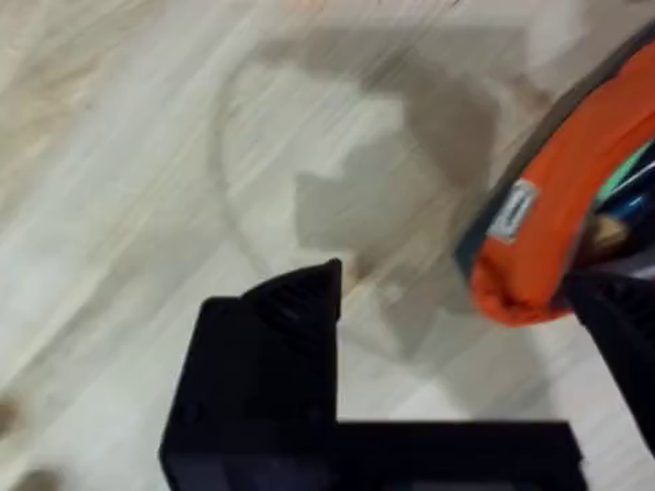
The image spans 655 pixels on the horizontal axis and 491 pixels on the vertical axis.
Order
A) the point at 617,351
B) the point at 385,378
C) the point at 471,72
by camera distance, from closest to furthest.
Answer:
the point at 617,351, the point at 471,72, the point at 385,378

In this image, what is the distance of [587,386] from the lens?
1.189 ft

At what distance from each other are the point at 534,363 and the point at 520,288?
0.115 metres

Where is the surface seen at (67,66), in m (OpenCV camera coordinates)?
(-0.179, -0.124, 0.349)

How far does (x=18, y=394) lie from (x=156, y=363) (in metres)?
0.125

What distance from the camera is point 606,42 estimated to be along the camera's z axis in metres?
0.312

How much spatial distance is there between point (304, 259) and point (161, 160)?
12.4 cm

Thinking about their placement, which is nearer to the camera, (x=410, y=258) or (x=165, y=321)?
(x=410, y=258)

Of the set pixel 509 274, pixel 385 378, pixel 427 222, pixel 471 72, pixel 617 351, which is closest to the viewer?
pixel 617 351

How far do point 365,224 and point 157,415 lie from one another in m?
0.230

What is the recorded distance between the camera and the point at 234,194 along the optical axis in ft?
1.173

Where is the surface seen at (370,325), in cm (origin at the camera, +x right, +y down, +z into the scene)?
(3.2, 6.0, 36.9)

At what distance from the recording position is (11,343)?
40.5cm

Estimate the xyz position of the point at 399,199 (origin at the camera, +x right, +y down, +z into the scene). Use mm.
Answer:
(50, -32, 346)

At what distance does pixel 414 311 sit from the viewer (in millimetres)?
363

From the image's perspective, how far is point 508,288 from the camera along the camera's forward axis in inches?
11.37

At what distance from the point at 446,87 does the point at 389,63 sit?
0.041 m

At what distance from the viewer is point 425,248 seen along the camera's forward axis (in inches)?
13.85

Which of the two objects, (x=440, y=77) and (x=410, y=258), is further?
(x=410, y=258)

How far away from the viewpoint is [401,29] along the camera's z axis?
0.322m

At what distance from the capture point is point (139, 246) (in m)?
0.374

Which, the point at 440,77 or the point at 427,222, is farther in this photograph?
the point at 427,222

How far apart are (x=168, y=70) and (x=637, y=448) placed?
0.440 meters
